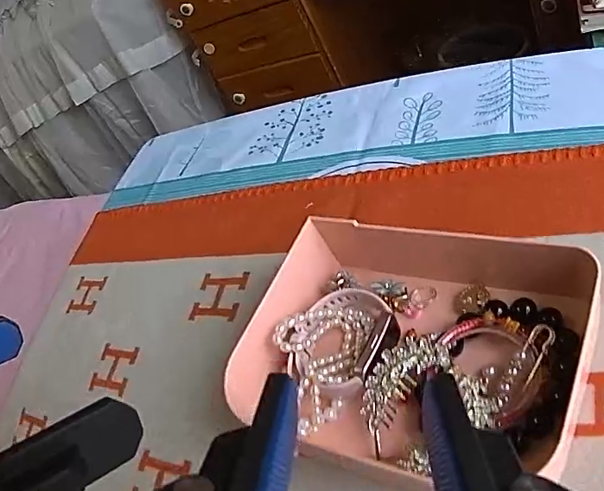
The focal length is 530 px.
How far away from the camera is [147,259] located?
47.3 centimetres

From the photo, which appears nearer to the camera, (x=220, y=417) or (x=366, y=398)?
(x=366, y=398)

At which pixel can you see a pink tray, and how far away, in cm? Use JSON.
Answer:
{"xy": [588, 355], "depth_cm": 20.4}

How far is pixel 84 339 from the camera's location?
442 millimetres

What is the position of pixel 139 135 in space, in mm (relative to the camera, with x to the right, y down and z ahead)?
(-478, -318, 1469)

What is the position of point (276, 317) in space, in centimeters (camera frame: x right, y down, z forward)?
(-1.5, 4.2, 30.6)

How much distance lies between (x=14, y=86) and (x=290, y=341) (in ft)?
5.30

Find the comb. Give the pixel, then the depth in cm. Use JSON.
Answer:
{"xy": [402, 372], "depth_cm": 25.2}

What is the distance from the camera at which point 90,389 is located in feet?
1.31

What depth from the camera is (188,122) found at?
1.45 metres

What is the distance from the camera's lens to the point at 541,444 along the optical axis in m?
0.21

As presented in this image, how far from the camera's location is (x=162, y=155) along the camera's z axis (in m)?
0.60

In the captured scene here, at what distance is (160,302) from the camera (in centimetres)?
42.4

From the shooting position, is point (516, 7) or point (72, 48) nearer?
point (516, 7)

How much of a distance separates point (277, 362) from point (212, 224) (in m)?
0.19

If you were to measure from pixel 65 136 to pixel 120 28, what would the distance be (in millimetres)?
467

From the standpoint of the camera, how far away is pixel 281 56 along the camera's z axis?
1.25m

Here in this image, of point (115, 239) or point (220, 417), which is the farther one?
point (115, 239)

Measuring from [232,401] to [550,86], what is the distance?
33.9 centimetres
